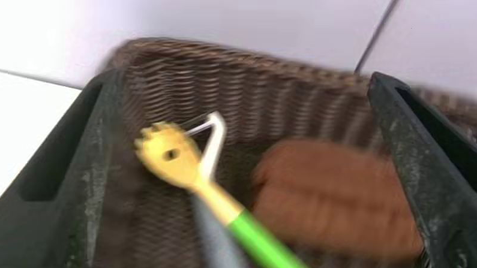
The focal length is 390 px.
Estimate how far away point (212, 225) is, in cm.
29.1
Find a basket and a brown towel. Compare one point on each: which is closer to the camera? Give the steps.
Basket: pixel (281, 99), depth ≈ 30.5 cm
Brown towel: pixel (332, 205), depth ≈ 25.6 cm
Comparison: 25.6 < 30.5
Answer: brown towel
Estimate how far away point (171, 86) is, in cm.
31.8
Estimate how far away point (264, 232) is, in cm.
27.4
